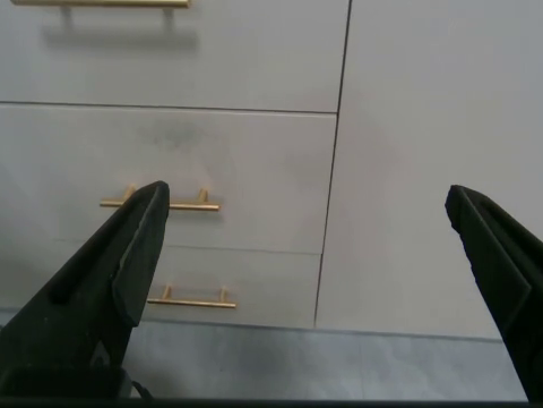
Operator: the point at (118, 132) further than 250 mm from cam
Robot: Yes.
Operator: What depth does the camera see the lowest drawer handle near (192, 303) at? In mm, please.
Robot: 608
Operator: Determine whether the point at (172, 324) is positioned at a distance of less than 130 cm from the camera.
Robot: Yes.
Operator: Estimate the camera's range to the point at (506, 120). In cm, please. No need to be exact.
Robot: 35
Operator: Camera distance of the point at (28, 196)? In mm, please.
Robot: 495
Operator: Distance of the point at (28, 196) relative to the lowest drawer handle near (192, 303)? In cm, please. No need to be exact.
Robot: 28
